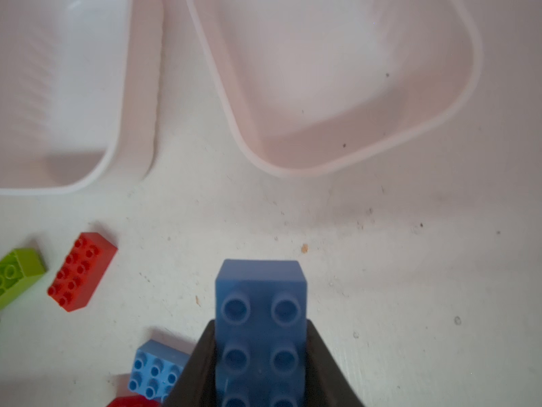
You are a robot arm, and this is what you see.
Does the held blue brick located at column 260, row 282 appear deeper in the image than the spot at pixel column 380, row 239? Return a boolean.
false
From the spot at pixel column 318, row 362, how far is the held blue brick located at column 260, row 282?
28 millimetres
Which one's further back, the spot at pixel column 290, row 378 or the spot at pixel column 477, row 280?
the spot at pixel column 477, row 280
